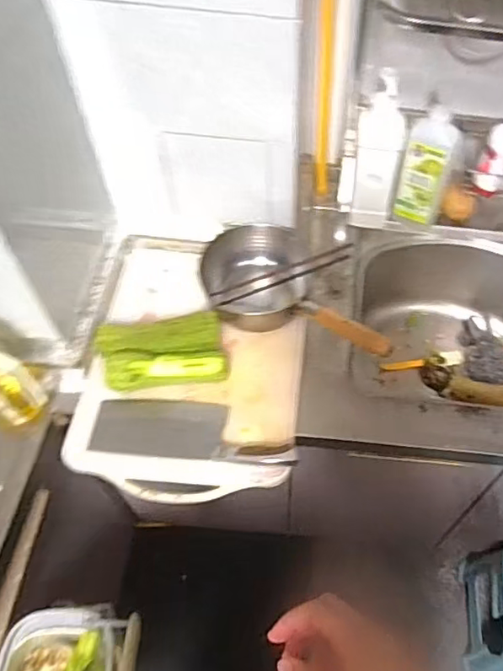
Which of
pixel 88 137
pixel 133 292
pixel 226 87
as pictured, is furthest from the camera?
pixel 133 292

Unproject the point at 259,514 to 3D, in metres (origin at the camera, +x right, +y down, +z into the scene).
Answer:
(0.026, 0.434, 1.330)

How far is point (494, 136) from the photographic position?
863 mm

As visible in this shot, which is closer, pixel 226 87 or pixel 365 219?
pixel 226 87

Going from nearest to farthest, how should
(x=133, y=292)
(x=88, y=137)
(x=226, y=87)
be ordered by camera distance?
(x=226, y=87), (x=88, y=137), (x=133, y=292)

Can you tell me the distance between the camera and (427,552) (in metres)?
1.378

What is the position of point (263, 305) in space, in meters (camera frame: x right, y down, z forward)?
(0.026, -0.048, 0.943)

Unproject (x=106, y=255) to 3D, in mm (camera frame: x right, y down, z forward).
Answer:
(-232, -129, 971)

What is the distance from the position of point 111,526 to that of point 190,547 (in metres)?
0.277

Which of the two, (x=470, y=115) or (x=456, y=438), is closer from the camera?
(x=456, y=438)

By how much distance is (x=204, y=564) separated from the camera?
141.9 cm

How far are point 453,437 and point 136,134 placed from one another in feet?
2.147

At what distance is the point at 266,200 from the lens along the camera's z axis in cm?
92.5

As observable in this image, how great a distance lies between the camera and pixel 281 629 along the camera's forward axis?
397 mm

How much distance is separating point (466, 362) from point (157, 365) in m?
0.652

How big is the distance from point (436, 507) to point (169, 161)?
1054mm

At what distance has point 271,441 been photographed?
30.46 inches

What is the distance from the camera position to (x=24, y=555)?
2.666ft

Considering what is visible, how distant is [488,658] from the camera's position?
46.15 inches

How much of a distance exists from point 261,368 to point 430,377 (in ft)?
1.490

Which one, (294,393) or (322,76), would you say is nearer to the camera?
(294,393)

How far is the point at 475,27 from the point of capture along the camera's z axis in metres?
0.591

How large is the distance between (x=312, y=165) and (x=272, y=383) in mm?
459
